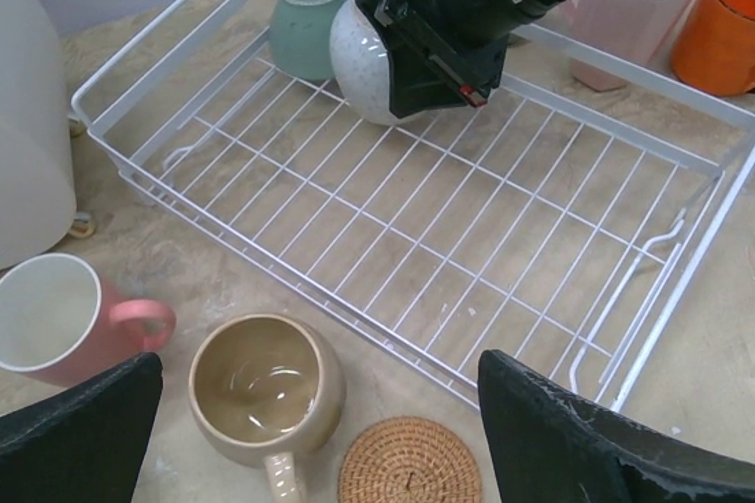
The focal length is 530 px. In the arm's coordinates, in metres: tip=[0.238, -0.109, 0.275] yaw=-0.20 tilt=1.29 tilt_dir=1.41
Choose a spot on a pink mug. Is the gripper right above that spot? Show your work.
Pink mug: at (56, 324)
Where the gripper would land: (373, 468)
Gap right in the image ≈ -0.232 m
Gap up in the image ≈ 0.098 m
Image right, in the arm's axes = (cos(yaw), sin(yaw)) = (cos(-0.20), sin(-0.20)) = (0.980, -0.199)
Image up, in the arm's axes = (-sin(yaw), cos(yaw)) = (0.199, 0.980)
Move = gap right × image right + gap up × image up = -0.232 × (0.980, -0.199) + 0.098 × (0.199, 0.980) = (-0.208, 0.142) m
Goal = tip + move = (0.238, -0.109) + (-0.208, 0.142) = (0.030, 0.033) m
Distance to move = √((-0.208)² + 0.142²) = 0.252 m
Lined up (within 0.02 m)? 0.252 ≥ 0.02, so no
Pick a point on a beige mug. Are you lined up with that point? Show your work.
Beige mug: at (266, 381)
Where the gripper would land: (373, 468)
Gap right in the image ≈ -0.077 m
Gap up in the image ≈ 0.060 m
Image right, in the arm's axes = (cos(yaw), sin(yaw)) = (cos(-0.20), sin(-0.20)) = (0.980, -0.199)
Image up, in the arm's axes = (-sin(yaw), cos(yaw)) = (0.199, 0.980)
Move = gap right × image right + gap up × image up = -0.077 × (0.980, -0.199) + 0.060 × (0.199, 0.980) = (-0.064, 0.074) m
Goal = tip + move = (0.238, -0.109) + (-0.064, 0.074) = (0.174, -0.035) m
Distance to move = √((-0.064)² + 0.074²) = 0.098 m
Lined up (within 0.02 m)? 0.098 ≥ 0.02, so no
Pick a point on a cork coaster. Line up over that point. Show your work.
Cork coaster: at (410, 480)
Where the gripper would land: (373, 468)
Gap right in the image ≈ 0.025 m
Gap up in the image ≈ -0.008 m
Image right, in the arm's axes = (cos(yaw), sin(yaw)) = (cos(-0.20), sin(-0.20)) = (0.980, -0.199)
Image up, in the arm's axes = (-sin(yaw), cos(yaw)) = (0.199, 0.980)
Move = gap right × image right + gap up × image up = 0.025 × (0.980, -0.199) + (-0.008) × (0.199, 0.980) = (0.023, -0.013) m
Goal = tip + move = (0.238, -0.109) + (0.023, -0.013) = (0.261, -0.122) m
Distance to move = √(0.023² + (-0.013)²) = 0.026 m
Lined up already (within 0.02 m)? 0.026 ≥ 0.02, so no
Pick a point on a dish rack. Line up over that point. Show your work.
Dish rack: at (530, 226)
Where the gripper would land: (373, 468)
Gap right in the image ≈ 0.137 m
Gap up in the image ≈ 0.191 m
Image right, in the arm's axes = (cos(yaw), sin(yaw)) = (cos(-0.20), sin(-0.20)) = (0.980, -0.199)
Image up, in the arm's axes = (-sin(yaw), cos(yaw)) = (0.199, 0.980)
Move = gap right × image right + gap up × image up = 0.137 × (0.980, -0.199) + 0.191 × (0.199, 0.980) = (0.172, 0.160) m
Goal = tip + move = (0.238, -0.109) + (0.172, 0.160) = (0.410, 0.051) m
Distance to move = √(0.172² + 0.160²) = 0.235 m
Lined up already (within 0.02 m)? 0.235 ≥ 0.02, so no
